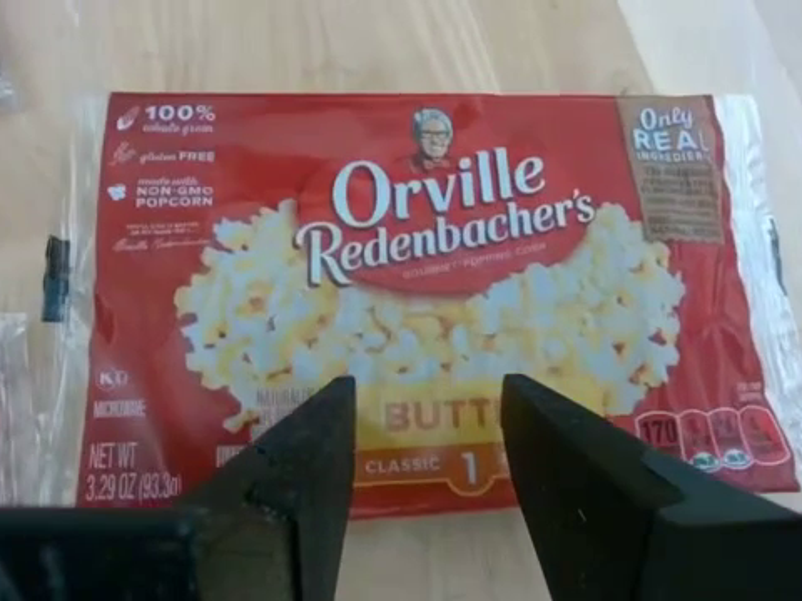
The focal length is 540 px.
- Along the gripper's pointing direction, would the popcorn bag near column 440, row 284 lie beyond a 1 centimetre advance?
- Yes
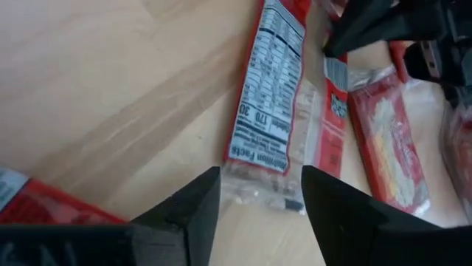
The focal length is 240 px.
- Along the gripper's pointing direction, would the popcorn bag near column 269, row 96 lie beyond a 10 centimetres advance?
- No
